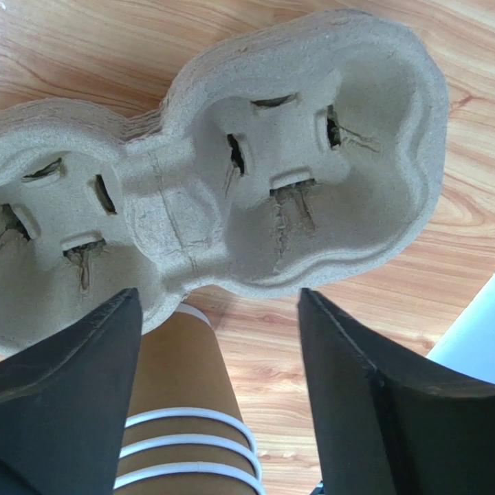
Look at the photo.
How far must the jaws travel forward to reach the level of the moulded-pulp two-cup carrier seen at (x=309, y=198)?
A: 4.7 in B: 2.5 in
B

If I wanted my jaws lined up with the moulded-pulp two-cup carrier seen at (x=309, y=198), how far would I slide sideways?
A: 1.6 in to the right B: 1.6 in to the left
A

